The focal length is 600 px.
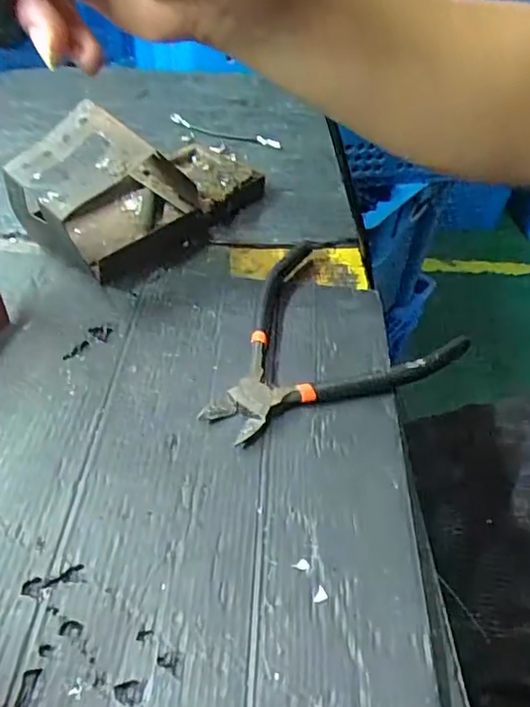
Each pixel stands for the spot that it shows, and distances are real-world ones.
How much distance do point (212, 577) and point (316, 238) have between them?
255 millimetres

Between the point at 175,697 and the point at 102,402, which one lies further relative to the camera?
the point at 102,402

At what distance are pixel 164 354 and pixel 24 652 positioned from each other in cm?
15.8

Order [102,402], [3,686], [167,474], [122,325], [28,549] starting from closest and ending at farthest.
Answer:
[3,686]
[28,549]
[167,474]
[102,402]
[122,325]

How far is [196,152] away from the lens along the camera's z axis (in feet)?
1.55

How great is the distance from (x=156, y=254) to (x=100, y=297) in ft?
0.17

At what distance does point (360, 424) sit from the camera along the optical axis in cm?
30.2

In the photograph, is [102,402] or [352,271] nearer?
[102,402]

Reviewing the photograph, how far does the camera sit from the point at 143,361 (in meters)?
0.32

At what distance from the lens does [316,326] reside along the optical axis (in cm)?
35.8

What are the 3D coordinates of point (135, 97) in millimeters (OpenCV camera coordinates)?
(-118, -234, 545)

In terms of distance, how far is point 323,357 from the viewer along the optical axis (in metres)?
0.34

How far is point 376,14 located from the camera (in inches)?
10.57

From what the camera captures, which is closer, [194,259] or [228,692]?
[228,692]

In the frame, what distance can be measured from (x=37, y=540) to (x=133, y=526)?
0.04m

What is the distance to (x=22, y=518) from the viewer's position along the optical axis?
0.25 metres

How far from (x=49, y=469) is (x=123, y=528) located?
4.6cm

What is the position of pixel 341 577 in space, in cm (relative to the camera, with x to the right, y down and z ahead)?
(3.1, 9.0, 24.1)

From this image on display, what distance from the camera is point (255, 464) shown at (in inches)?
10.96

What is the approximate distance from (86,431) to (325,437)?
0.12 m

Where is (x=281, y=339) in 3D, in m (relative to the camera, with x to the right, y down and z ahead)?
(0.010, -0.008, 0.344)

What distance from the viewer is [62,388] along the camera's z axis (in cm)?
30.3

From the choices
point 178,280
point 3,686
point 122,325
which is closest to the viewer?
point 3,686
